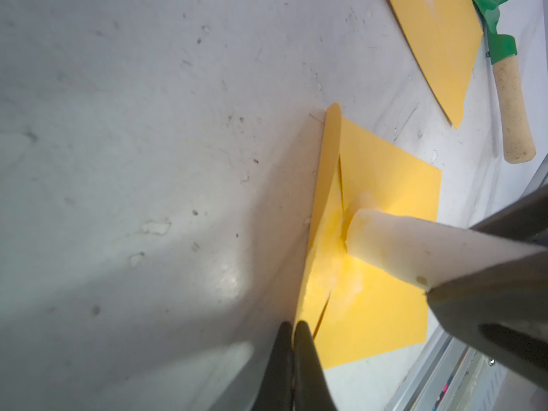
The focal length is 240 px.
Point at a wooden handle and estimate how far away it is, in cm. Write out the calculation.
Location: (512, 110)
Endpoints: (501, 60), (521, 162)
Size in pixels = √((521 − 501)² + (162 − 60)²) = 104 px
True size ≈ 8.9 cm
Depth = focal length × true size / size in pixels = 240 × 8.9 / 104 = 20.5 cm
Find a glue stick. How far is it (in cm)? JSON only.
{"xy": [386, 244], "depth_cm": 9.7}
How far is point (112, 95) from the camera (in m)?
0.07
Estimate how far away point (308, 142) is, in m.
0.10
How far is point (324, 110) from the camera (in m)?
0.11
